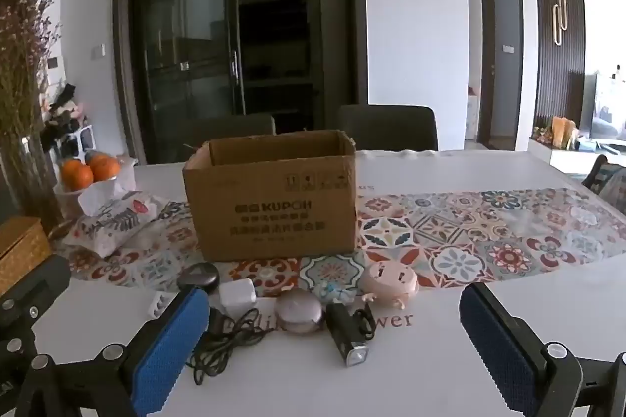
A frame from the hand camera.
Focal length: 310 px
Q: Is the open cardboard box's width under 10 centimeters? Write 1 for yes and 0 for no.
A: 0
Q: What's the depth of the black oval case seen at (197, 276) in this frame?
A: Roughly 36.3 centimeters.
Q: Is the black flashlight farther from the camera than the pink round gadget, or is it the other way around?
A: The pink round gadget, by depth.
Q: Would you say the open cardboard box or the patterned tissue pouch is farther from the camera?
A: It's the patterned tissue pouch.
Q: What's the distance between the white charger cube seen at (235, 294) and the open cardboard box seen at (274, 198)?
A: approx 13.2 centimeters
